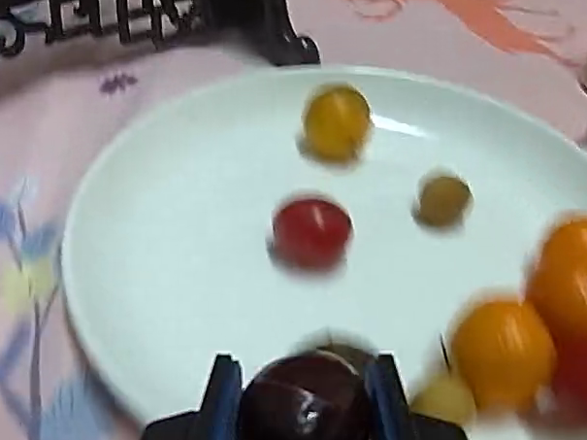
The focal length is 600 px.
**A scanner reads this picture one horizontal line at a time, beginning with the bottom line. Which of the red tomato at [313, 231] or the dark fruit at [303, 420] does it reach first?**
the dark fruit

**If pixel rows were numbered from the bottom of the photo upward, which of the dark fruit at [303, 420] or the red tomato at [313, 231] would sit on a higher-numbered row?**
the red tomato

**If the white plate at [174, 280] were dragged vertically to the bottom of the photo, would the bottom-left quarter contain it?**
yes

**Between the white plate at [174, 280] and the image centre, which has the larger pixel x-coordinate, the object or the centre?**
the centre

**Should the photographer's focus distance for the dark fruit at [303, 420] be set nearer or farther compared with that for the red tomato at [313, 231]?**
nearer

